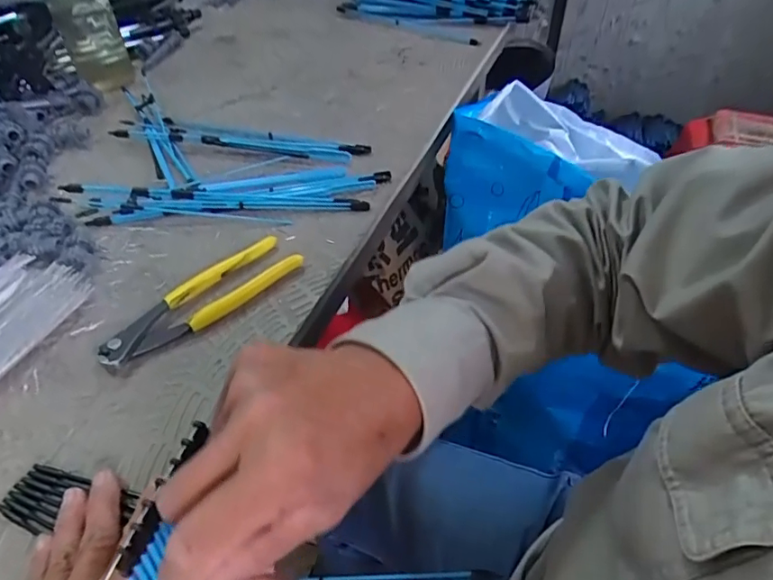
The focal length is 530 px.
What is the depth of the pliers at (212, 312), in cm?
41.4
